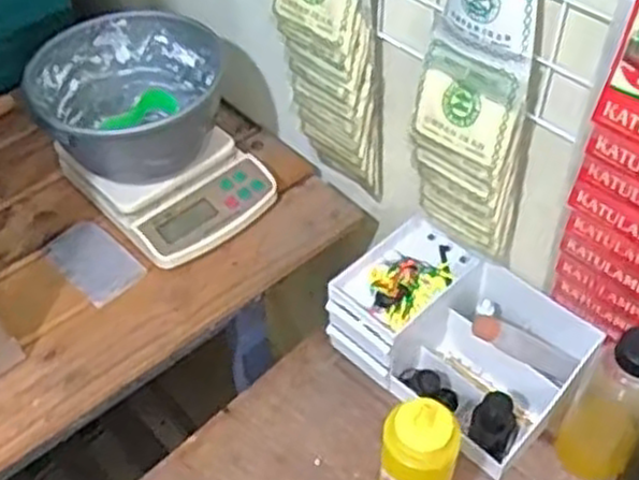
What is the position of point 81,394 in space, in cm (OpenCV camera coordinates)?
(-21.8, 14.1, 74.5)

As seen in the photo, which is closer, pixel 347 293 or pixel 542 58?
pixel 542 58

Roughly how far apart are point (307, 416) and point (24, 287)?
1.039 feet

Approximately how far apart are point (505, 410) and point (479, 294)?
13.8cm

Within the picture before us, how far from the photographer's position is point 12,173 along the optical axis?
93.7 centimetres

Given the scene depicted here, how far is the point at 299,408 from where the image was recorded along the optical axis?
823 mm

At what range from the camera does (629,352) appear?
65.5cm

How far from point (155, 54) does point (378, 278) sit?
35.2cm

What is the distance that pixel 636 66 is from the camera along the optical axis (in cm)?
52.6

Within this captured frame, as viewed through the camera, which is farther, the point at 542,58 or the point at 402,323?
the point at 402,323

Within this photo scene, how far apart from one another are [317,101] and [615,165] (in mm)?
332

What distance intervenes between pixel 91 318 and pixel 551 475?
47.0 cm

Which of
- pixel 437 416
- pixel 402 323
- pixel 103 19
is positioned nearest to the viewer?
pixel 437 416

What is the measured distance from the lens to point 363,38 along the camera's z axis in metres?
0.723

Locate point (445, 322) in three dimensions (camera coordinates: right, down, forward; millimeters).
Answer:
(130, 86, 834)

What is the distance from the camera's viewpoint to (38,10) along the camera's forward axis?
1.039 m

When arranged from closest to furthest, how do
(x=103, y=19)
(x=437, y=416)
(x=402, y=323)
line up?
(x=437, y=416)
(x=402, y=323)
(x=103, y=19)

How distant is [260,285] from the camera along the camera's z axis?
2.737 ft

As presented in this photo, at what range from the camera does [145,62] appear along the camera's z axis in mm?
903

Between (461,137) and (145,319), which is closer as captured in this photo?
(461,137)

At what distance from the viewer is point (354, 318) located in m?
0.796

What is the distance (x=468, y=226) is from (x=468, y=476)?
0.790ft

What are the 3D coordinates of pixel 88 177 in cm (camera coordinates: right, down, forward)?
(-24.3, -6.6, 85.8)
